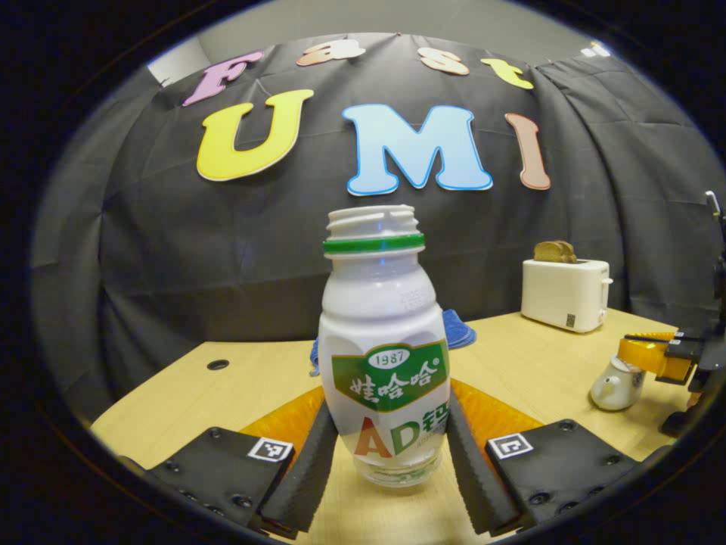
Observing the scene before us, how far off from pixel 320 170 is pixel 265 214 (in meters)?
0.171

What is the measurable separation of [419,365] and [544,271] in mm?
548

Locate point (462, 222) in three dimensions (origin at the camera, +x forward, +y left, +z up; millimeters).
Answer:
(545, -241, 140)

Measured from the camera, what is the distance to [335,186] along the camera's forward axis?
0.520 m

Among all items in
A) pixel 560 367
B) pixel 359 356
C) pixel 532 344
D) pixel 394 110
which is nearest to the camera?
pixel 359 356

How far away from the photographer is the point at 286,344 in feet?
1.845

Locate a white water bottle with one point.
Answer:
(385, 341)

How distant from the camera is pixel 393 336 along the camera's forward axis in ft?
0.256

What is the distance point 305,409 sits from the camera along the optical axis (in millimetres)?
102

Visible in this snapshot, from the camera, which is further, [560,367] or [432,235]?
[432,235]

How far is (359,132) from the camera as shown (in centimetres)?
50.6

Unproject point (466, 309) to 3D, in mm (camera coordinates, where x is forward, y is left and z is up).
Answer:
(558, -257, -104)

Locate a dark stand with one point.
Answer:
(725,303)

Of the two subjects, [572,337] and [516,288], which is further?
[516,288]

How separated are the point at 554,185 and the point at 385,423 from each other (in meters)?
0.850

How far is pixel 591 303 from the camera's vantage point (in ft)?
1.081

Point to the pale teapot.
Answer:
[613, 386]

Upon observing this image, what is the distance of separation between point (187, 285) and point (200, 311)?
0.084m

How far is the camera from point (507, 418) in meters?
0.074

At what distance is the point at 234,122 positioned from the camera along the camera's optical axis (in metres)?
0.481
